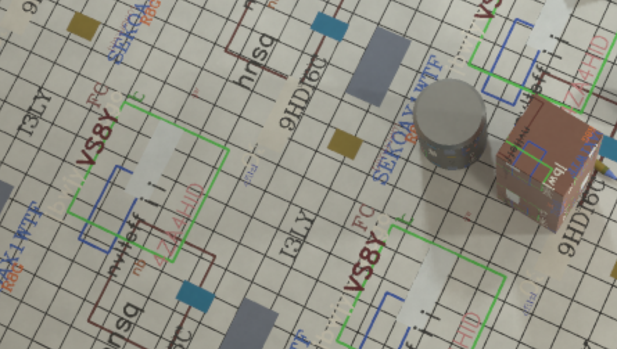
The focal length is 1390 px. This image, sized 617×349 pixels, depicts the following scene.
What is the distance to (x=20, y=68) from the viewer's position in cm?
157.7

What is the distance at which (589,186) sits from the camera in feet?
4.793

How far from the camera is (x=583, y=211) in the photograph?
1.457 metres

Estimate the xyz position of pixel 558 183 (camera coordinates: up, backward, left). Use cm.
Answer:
(-0.8, -124.8, -22.5)

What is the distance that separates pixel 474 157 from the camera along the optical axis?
1.453 metres

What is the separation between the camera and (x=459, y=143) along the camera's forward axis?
1377 millimetres

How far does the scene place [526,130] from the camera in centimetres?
126.1

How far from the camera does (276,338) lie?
1476 mm

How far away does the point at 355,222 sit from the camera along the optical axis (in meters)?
1.488

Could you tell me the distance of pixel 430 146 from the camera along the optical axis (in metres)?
1.390
